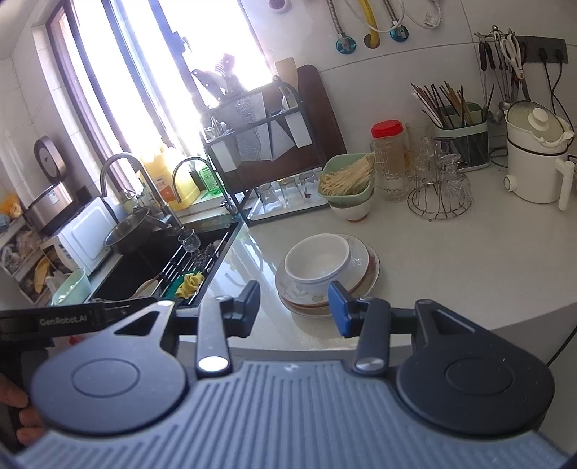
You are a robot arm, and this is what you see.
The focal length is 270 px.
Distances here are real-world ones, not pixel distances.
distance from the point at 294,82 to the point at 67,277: 1.29 m
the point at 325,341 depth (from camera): 0.41 m
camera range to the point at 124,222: 1.13 m
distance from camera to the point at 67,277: 0.92 m
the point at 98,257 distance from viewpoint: 1.03 m
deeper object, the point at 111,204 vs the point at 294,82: the point at 111,204
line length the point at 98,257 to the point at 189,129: 0.76 m
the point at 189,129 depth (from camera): 1.00 m
